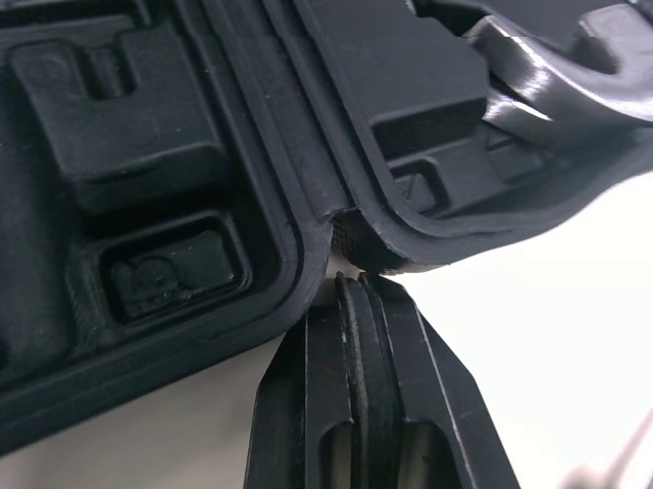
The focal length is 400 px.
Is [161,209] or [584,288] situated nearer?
[161,209]

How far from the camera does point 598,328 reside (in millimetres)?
123

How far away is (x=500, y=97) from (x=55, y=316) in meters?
0.11

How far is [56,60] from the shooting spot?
0.07 meters

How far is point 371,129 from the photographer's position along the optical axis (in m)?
0.08

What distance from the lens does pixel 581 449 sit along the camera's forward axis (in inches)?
4.39

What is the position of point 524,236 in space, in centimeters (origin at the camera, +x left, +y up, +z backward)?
(-4.5, 0.2, -8.9)

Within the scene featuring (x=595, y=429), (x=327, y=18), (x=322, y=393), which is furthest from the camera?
(x=595, y=429)

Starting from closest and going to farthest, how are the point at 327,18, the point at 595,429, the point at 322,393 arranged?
the point at 322,393, the point at 327,18, the point at 595,429

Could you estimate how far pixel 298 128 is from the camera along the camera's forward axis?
0.08 metres

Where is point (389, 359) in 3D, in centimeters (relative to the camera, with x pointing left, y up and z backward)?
(-1.0, -1.8, -6.5)

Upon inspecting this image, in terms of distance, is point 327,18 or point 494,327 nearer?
point 327,18

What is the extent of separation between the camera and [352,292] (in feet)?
0.26

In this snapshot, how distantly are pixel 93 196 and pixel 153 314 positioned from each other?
0.02m

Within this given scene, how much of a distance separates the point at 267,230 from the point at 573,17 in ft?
0.36

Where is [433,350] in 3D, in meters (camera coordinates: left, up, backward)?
(-0.018, -0.018, -0.067)

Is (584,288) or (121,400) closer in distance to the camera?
(121,400)

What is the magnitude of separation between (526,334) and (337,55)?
9.3 centimetres

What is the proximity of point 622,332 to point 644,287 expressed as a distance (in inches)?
0.77

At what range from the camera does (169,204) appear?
2.93 inches

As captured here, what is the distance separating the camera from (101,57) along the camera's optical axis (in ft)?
0.25

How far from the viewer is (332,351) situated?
6.7cm

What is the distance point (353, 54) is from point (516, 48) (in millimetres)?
44
